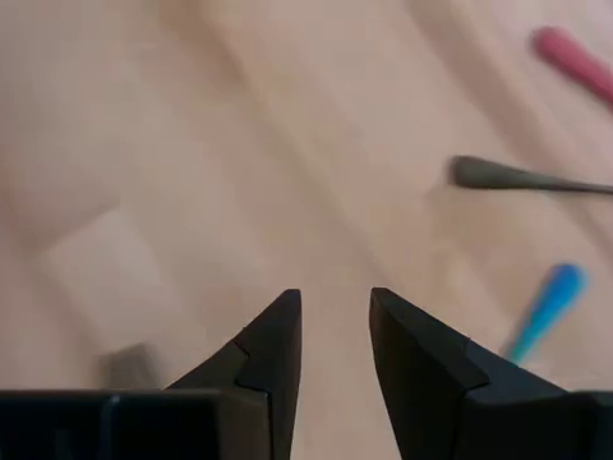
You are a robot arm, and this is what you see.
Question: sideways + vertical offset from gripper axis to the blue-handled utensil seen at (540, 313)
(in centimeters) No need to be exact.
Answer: It's 13 centimeters right and 7 centimeters down.

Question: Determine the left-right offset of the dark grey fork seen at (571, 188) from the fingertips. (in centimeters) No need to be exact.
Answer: Close to 16 centimeters right.

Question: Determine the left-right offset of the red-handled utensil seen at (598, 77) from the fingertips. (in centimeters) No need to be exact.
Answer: Close to 18 centimeters right.

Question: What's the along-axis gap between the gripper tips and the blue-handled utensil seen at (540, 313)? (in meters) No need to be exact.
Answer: Looks like 0.11 meters.

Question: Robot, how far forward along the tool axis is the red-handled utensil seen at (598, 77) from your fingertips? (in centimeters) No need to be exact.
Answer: Roughly 19 centimeters ahead of the tips.

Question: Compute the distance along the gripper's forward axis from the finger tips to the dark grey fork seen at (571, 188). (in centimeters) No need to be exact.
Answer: Looks like 15 centimeters.

